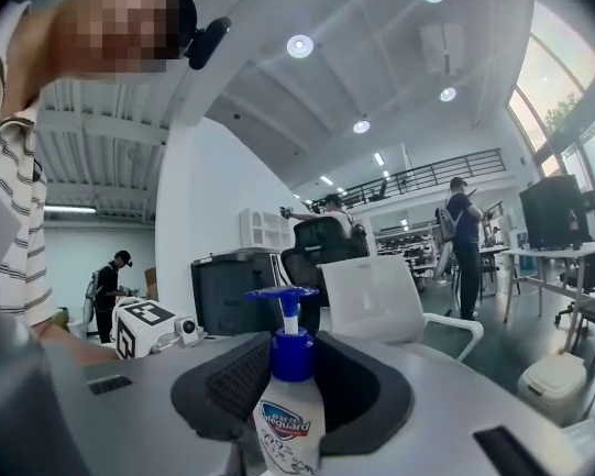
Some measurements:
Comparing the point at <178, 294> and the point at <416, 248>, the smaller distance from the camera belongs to the point at <178, 294>.
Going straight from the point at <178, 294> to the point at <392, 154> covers 7.0 meters.
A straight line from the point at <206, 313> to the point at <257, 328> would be 0.4 meters long.
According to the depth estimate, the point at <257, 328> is 1.0 meters from the camera.
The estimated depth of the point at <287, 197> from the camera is 3.8 meters.
